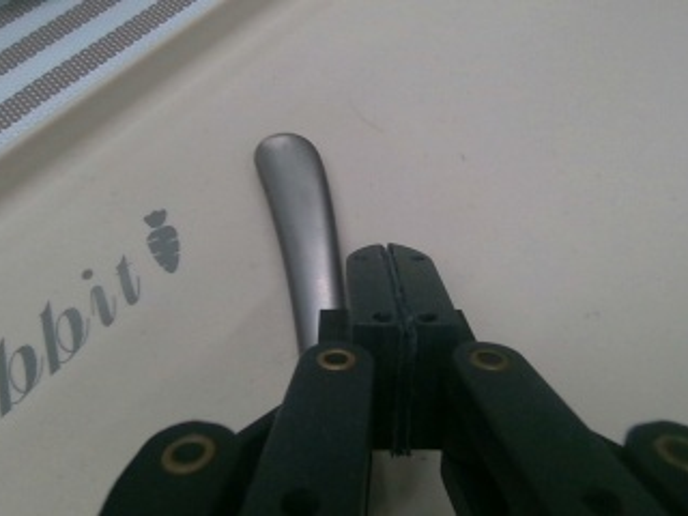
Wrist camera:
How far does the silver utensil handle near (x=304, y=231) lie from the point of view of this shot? 12.1cm
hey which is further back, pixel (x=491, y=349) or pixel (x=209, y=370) pixel (x=209, y=370)
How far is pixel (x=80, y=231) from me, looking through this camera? 12.8cm
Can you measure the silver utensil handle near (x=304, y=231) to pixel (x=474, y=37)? 9.2cm
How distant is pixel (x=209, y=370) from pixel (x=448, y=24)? 13.4cm
